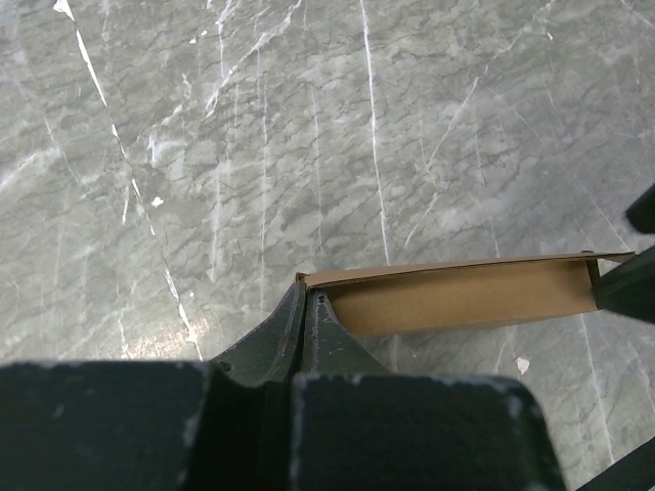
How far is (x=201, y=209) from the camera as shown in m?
0.24

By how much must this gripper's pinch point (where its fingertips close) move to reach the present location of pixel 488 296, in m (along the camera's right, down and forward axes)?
(0.072, 0.002, 0.013)

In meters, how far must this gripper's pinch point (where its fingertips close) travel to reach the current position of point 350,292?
0.01

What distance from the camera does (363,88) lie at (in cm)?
28.5

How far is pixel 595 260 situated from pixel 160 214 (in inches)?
8.96

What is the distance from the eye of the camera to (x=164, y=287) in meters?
0.23

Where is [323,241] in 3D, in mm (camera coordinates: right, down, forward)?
(-1, -4, 249)

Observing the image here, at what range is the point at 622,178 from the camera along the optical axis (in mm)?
293

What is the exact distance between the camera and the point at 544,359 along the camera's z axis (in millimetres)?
247

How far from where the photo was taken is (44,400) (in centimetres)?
3.2

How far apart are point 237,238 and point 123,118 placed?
11.0cm

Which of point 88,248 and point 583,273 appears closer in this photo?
point 583,273

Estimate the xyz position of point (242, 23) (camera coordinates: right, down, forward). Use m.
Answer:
(-0.061, -0.163, 0.287)

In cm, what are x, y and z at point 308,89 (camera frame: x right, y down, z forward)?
(-1.2, -11.1, 27.8)

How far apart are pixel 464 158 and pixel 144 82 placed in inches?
8.76

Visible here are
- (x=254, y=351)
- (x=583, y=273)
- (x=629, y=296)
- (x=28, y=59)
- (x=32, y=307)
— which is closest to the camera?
(x=254, y=351)

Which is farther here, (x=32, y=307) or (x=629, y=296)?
(x=32, y=307)

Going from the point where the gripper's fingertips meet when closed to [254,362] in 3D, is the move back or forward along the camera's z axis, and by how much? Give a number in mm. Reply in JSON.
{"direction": "back", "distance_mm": 71}

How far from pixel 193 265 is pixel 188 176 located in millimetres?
57

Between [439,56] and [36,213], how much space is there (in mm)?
293

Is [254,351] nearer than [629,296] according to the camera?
Yes

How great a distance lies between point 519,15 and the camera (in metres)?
0.32

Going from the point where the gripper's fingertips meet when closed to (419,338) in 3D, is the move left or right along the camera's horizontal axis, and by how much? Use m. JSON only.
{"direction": "right", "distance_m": 0.062}

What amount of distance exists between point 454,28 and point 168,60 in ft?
0.71

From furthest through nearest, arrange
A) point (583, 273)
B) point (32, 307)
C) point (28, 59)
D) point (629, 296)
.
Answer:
point (28, 59) → point (32, 307) → point (583, 273) → point (629, 296)

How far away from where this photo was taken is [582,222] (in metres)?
0.28

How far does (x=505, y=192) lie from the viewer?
0.905 ft
